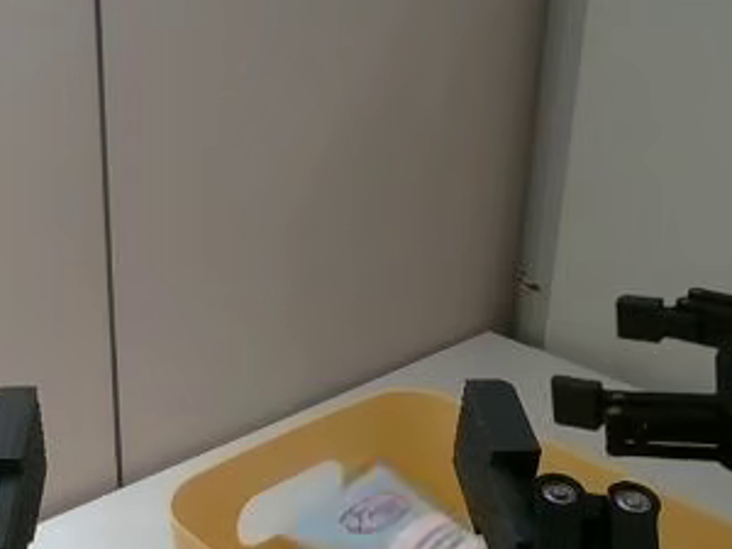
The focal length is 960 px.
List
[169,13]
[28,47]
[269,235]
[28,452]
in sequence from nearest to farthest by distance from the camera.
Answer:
[28,452]
[28,47]
[169,13]
[269,235]

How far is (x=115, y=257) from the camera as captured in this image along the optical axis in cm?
61.0

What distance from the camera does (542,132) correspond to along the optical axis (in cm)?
88.4

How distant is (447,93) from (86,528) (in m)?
0.445

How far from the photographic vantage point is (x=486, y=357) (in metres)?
0.934

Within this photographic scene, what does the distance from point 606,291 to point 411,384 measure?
7.32 inches

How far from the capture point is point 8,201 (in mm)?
532

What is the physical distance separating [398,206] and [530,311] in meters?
0.196

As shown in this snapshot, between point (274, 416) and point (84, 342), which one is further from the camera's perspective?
point (274, 416)

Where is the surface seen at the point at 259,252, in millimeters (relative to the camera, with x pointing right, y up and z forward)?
(-80, 16, 722)

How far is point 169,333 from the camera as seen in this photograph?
0.675 metres

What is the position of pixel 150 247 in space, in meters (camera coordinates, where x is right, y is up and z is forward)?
(-0.144, 0.018, 0.632)

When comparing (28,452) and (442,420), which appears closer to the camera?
(28,452)

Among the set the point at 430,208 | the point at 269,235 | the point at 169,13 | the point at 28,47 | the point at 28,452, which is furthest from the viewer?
the point at 430,208

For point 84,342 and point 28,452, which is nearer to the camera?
point 28,452

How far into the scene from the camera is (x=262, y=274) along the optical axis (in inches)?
28.87

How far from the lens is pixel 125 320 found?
636mm

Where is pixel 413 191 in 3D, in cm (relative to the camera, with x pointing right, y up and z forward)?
(3.8, 7.0, 83.9)

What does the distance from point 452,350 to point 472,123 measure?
0.224 meters

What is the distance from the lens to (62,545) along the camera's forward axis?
0.624 m

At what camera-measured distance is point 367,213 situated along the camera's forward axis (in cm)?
80.6

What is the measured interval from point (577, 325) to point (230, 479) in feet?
1.543

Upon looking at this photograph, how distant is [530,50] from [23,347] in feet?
1.678
